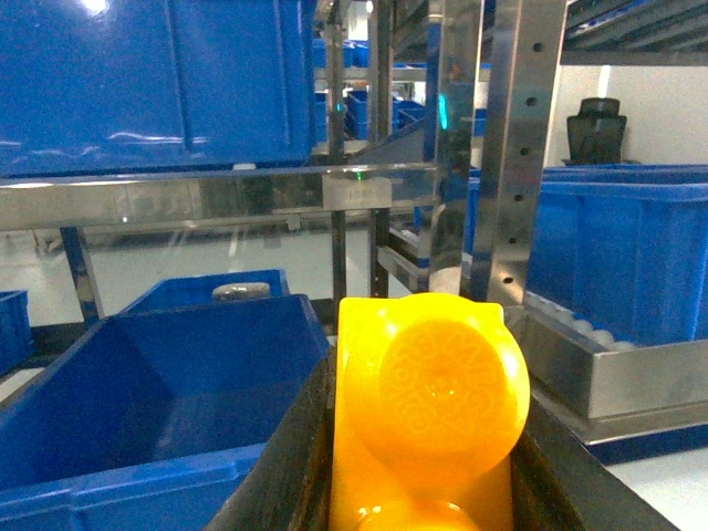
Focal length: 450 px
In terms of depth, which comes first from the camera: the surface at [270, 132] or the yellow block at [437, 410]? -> The yellow block at [437, 410]
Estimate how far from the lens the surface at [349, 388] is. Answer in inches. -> 2.7 inches
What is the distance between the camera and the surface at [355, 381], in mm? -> 67 millimeters
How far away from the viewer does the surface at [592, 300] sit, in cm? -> 56.6 centimeters
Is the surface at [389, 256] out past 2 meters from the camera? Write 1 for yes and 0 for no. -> 0
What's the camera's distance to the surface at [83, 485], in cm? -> 34.3 centimeters
